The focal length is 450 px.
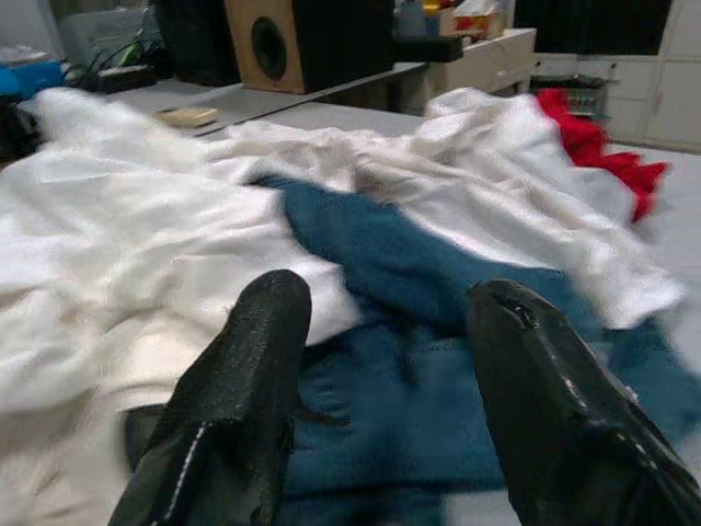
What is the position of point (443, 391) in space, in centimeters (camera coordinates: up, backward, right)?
(-5.2, -17.9, 3.6)

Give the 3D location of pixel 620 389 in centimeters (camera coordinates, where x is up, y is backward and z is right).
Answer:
(-1.8, -6.3, 3.8)

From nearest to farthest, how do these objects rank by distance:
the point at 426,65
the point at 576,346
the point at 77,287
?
the point at 576,346
the point at 77,287
the point at 426,65

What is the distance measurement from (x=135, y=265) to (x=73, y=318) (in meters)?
0.03

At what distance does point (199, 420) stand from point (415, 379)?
0.14 meters

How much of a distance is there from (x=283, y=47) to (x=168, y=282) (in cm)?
79.0

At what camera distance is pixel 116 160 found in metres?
0.25

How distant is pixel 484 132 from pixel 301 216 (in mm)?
162

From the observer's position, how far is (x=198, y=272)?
19.3cm

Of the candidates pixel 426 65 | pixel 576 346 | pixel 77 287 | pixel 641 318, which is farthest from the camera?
pixel 426 65

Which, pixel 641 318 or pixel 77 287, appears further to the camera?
pixel 641 318

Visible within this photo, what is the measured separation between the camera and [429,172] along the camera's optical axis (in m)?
0.32

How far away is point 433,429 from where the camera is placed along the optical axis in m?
0.17

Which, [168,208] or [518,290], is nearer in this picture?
[518,290]

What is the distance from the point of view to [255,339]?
0.07 m

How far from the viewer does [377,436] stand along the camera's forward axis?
165 millimetres

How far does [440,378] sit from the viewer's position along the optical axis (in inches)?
7.26

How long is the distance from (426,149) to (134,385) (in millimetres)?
263

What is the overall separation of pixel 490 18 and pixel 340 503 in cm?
134.4

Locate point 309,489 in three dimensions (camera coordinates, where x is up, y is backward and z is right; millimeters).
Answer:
(-79, -153, -15)

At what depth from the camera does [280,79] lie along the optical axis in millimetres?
893

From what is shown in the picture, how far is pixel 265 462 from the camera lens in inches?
2.62

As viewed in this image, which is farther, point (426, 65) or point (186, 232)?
point (426, 65)
